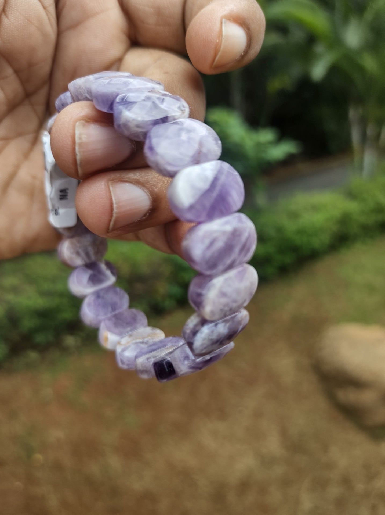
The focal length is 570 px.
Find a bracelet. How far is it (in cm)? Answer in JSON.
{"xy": [189, 203], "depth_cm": 12.0}
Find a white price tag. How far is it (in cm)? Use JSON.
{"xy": [58, 190], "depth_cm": 16.9}
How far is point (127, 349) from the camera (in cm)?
15.7
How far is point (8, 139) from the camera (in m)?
0.19
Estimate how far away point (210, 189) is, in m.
0.12
